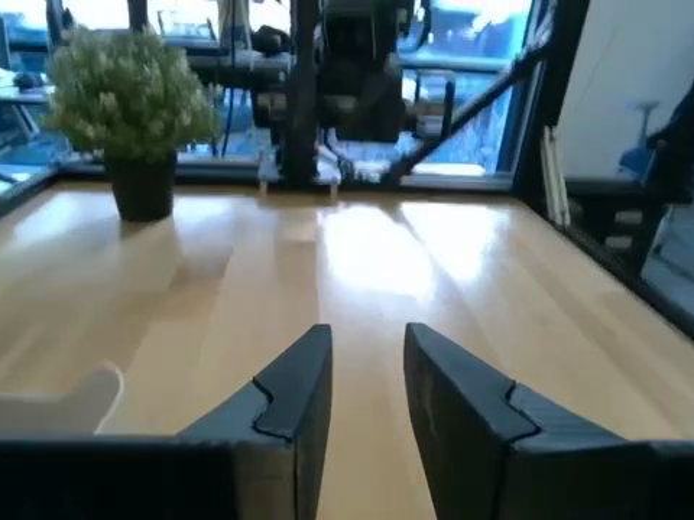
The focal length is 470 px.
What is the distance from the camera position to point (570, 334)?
44.1cm

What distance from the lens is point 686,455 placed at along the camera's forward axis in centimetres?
3.5

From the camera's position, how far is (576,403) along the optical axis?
355 mm

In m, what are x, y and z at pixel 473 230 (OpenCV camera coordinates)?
(0.176, -0.041, 0.663)

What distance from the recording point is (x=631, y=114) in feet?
2.56

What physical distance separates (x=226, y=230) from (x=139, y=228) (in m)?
0.11

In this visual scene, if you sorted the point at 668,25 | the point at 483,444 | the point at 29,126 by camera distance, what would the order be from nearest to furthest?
the point at 483,444 < the point at 668,25 < the point at 29,126

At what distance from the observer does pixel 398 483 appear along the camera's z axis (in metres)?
0.28

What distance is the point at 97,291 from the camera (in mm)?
438

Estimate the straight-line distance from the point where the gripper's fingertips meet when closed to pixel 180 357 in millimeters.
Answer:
293

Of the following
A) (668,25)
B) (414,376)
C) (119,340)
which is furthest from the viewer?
(668,25)

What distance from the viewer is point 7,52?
108.13 inches

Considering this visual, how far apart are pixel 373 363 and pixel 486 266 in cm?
24.6

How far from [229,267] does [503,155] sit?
56.5 centimetres

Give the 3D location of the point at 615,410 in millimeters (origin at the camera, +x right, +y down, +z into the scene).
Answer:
(198, 112, 351)

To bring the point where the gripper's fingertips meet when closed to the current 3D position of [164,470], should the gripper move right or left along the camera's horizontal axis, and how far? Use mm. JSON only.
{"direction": "left", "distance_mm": 19}

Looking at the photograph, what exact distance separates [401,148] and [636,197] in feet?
1.36

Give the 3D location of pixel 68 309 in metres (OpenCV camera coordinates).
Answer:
(-0.250, 0.045, 0.406)

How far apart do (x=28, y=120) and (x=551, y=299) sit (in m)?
3.33

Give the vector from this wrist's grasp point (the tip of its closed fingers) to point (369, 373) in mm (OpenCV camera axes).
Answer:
(11, 68, 255)

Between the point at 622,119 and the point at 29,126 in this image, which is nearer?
the point at 622,119

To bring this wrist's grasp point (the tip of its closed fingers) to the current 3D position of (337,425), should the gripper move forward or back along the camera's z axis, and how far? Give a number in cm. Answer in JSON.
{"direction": "forward", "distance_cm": 20.4}

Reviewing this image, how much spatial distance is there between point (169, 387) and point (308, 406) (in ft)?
0.99

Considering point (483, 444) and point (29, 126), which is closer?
point (483, 444)

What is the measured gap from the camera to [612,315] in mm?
478

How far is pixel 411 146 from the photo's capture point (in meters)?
0.77

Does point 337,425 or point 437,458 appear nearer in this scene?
point 437,458
